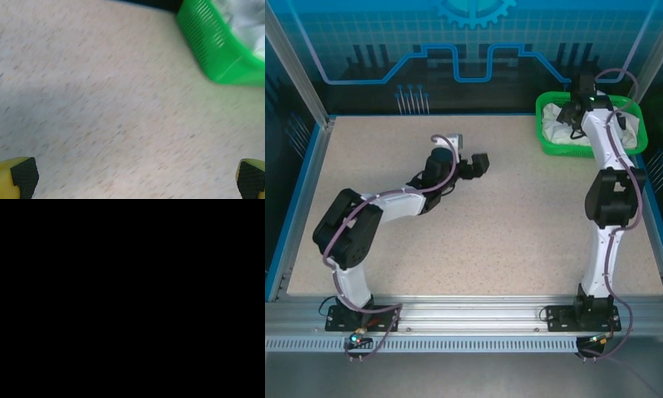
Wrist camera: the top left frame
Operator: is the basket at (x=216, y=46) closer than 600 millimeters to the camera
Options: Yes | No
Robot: Yes
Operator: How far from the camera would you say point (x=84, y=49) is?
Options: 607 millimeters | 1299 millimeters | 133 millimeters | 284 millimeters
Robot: 284 millimeters
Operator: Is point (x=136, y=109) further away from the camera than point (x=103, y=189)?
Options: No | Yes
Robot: Yes
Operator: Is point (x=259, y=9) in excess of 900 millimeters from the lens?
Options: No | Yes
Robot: No
